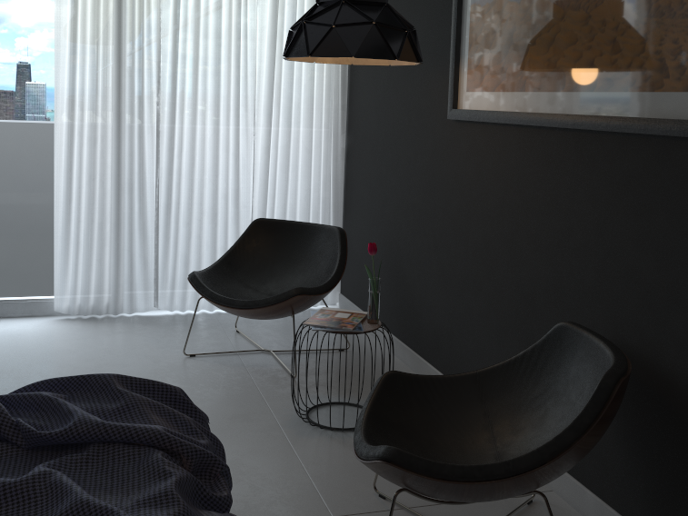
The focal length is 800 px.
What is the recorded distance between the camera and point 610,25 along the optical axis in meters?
2.61

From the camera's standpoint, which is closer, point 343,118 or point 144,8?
point 144,8

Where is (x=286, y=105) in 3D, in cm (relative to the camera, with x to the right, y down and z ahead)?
(-37, -99, 514)

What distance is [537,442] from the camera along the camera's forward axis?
2.58 m

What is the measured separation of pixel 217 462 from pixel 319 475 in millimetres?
1192

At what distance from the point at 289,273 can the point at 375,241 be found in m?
0.57

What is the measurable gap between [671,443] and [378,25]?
1798mm

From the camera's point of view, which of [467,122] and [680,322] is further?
[467,122]

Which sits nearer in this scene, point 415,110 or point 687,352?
point 687,352

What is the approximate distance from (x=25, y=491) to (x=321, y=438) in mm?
1821

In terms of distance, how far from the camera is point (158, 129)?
194 inches

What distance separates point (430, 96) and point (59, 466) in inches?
108

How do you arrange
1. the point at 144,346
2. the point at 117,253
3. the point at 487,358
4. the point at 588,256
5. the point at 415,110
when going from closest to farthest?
the point at 588,256
the point at 487,358
the point at 415,110
the point at 144,346
the point at 117,253

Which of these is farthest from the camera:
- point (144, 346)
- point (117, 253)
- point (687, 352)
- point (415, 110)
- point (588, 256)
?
point (117, 253)

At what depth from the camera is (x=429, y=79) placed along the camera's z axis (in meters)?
4.02

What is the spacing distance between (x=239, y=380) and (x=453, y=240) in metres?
1.27

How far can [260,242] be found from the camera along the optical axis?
4739 mm

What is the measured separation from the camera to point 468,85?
3598 mm

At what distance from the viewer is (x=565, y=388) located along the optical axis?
2660 mm

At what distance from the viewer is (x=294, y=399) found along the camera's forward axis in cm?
357

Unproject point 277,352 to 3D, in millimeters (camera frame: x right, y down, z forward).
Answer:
(-368, 522, 4506)

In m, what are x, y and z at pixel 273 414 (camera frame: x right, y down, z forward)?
(-0.32, 0.69, 3.65)

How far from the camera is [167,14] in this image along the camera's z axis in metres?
4.82
